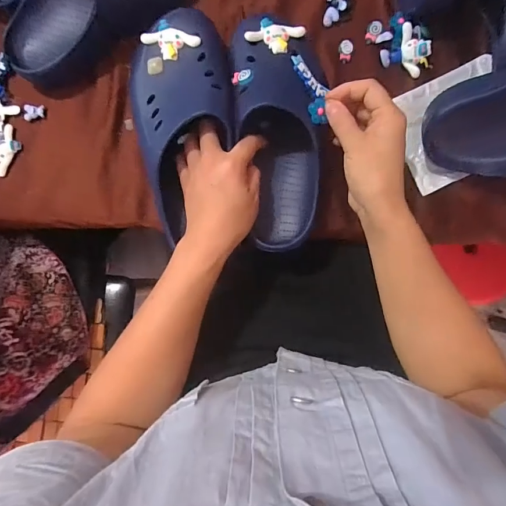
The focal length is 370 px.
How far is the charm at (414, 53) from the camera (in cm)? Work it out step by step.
Edge pixels: (416, 26), (416, 79)
True span ≈ 6.1 cm
Span in pixels = 79 - 26 = 53 px
Distance from the camera = focal length * true span / span in pixels = 370 * 6.1 / 53 = 42.6 cm
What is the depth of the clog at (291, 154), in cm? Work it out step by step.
Edge pixels: (267, 15), (285, 252)
True span ≈ 26.2 cm
Span in pixels = sqrt((285 - 267)^2 + (252 - 15)^2) = 238 px
Distance from the camera = focal length * true span / span in pixels = 370 * 26.2 / 238 = 40.7 cm
